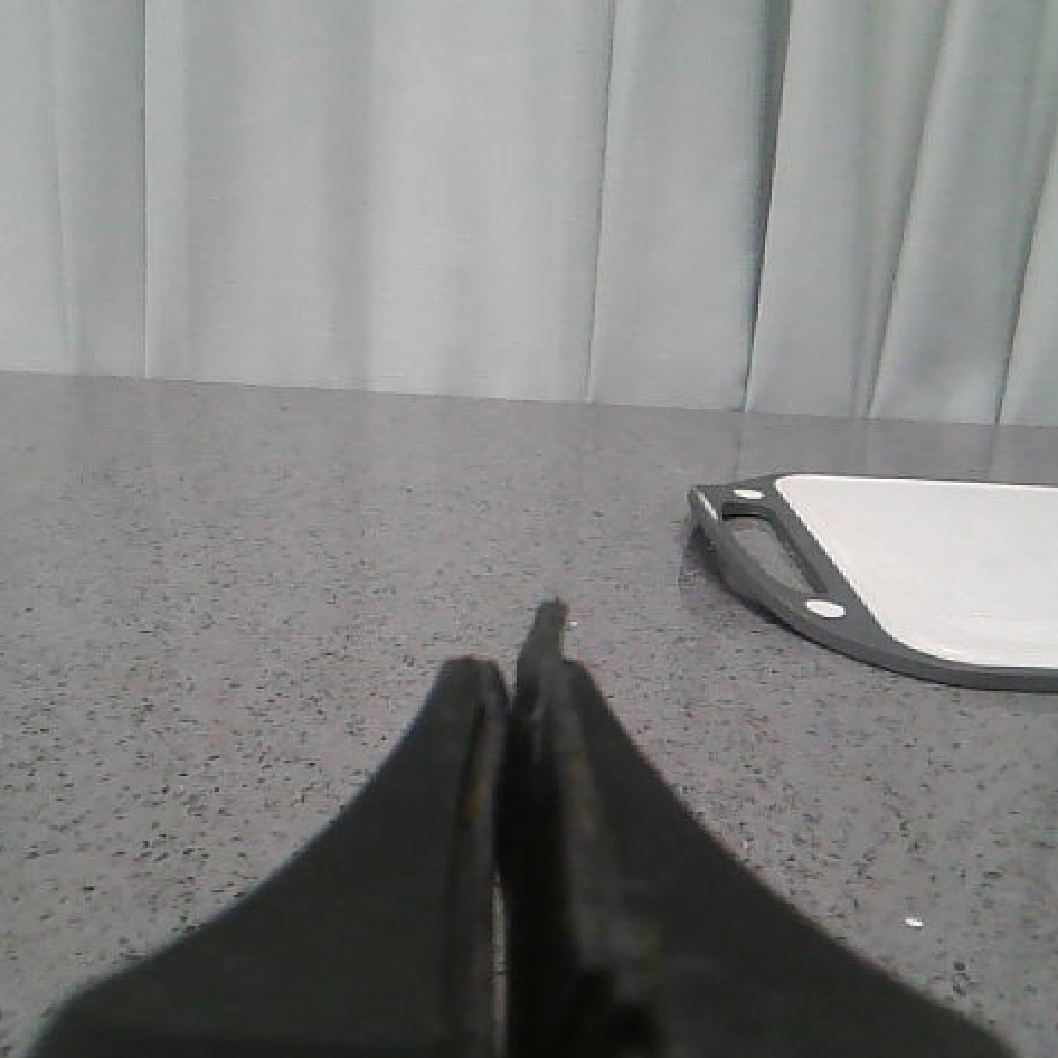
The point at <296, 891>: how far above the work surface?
12.8 centimetres
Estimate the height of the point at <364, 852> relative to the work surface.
12.7 centimetres
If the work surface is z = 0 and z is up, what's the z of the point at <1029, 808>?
0.0 centimetres
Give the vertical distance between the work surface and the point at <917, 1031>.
13.2 centimetres
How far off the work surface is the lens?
17.5 centimetres
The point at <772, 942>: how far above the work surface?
13.0 centimetres
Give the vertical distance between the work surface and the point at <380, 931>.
13.0 centimetres
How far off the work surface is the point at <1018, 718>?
0.0 centimetres
